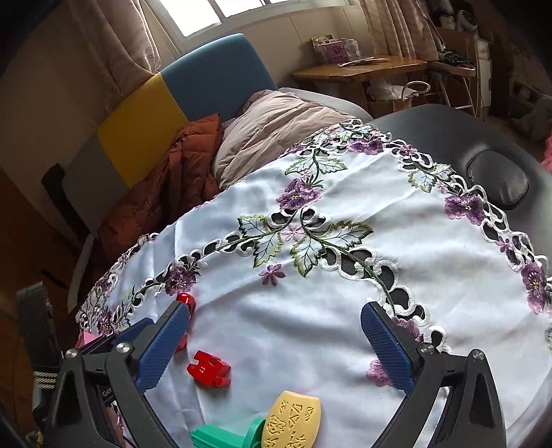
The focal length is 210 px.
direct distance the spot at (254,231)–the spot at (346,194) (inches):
5.2
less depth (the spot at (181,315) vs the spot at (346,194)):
spot at (181,315)
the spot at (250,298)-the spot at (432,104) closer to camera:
spot at (250,298)
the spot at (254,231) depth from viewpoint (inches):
11.3
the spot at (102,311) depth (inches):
12.8
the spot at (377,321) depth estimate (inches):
3.5
